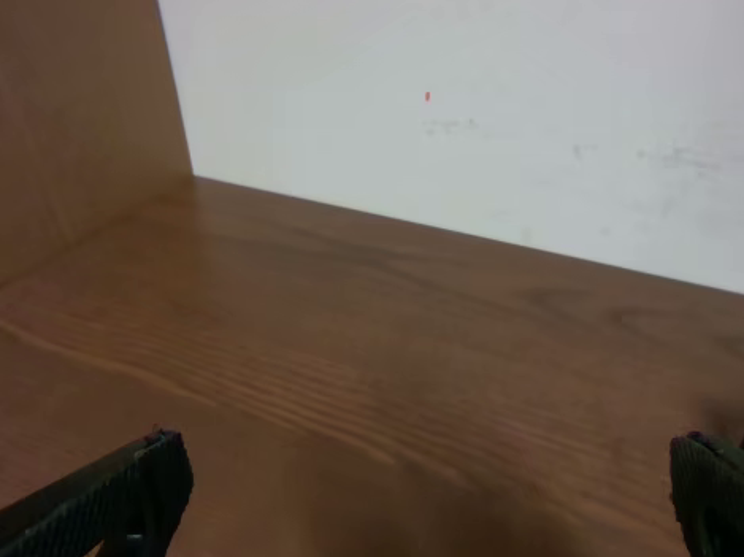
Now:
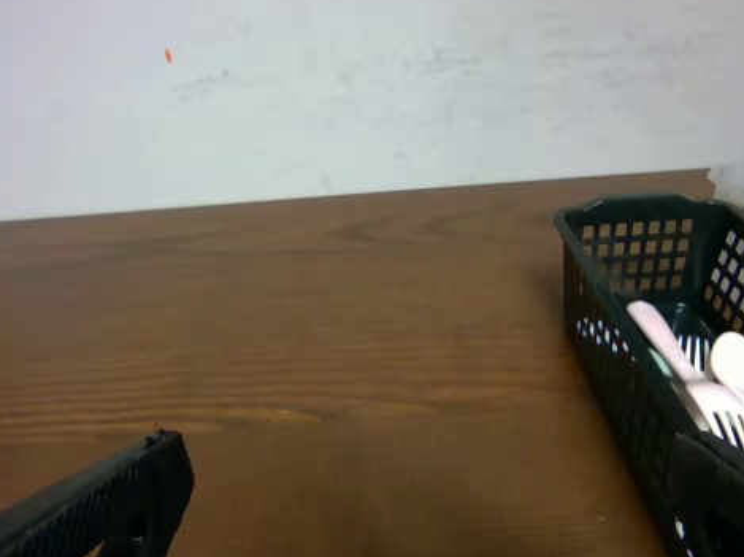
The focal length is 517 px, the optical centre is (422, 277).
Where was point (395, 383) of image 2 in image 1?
[550, 479]
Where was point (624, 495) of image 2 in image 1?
out of view
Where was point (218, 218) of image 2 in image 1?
[423, 241]
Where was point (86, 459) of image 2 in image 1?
[298, 450]
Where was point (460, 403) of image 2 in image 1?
[604, 525]
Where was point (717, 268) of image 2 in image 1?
out of view
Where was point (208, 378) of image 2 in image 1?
[396, 411]
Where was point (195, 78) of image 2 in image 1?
[443, 120]
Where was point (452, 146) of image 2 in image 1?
[660, 238]
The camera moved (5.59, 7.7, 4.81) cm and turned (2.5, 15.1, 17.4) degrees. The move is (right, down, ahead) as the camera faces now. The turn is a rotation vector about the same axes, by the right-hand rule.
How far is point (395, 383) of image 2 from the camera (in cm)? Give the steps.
In image 1: (550, 479)
Lens distortion: small
With the camera's turn undone = (550, 479) rotated by (-2.5, -15.1, -17.4) degrees = (470, 469)
Shift in y = 469 - 383 = 86 px
Pixels from centre = 469 - 277 = 192 px
Depth = (focal length * move down - pixels from centre * move ahead) / shift = (517 * 7.7 - 192 * 4.81) / 86 = (3980.9 - 923.52) / 86 = 3057.38 / 86 = 35.6 cm
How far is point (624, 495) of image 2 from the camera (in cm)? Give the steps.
In image 1: out of view, so can't triangulate
Estimated depth ~ 26.8 cm
